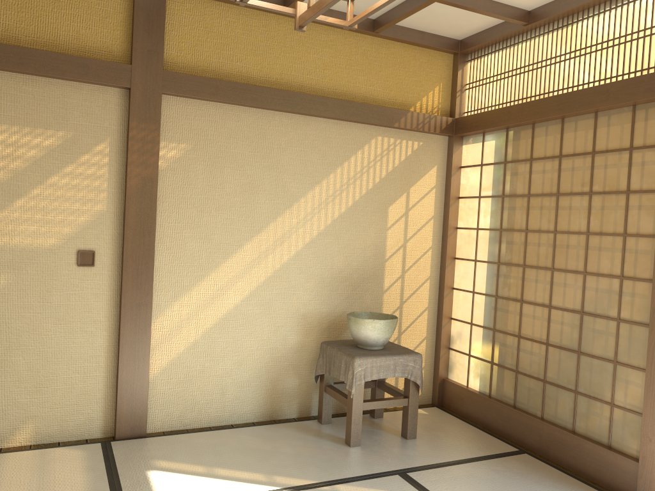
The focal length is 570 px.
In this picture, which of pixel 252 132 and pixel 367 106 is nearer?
pixel 252 132

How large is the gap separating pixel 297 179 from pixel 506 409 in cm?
222

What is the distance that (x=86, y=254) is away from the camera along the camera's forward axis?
11.6 ft

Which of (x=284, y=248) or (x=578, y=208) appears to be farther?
(x=284, y=248)

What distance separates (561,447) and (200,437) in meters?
2.32

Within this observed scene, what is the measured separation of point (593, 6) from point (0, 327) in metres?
4.11

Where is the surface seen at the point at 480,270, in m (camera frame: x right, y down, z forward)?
(1.19, 0.20, 4.40)

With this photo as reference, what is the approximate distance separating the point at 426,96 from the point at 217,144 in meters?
1.78

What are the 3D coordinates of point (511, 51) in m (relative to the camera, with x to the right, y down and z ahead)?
(1.36, -1.43, 4.19)

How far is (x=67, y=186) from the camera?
3.48 meters

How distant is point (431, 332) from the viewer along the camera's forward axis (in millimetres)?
4711

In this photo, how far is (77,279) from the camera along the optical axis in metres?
3.53

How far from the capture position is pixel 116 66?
3488 millimetres

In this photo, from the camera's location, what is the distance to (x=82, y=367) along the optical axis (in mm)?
3568

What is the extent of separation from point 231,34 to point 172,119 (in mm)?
721

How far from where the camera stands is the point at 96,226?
356 centimetres

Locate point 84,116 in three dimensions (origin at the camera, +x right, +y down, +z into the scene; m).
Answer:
(-1.50, -0.79, 3.49)

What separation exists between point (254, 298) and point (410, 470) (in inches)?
60.9

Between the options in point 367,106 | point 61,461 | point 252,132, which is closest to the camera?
point 61,461

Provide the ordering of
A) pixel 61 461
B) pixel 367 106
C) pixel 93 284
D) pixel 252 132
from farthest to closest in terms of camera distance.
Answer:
pixel 367 106 > pixel 252 132 > pixel 93 284 > pixel 61 461

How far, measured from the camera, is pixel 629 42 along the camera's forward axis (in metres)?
3.32

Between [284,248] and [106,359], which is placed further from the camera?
[284,248]

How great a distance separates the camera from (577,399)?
11.7 ft
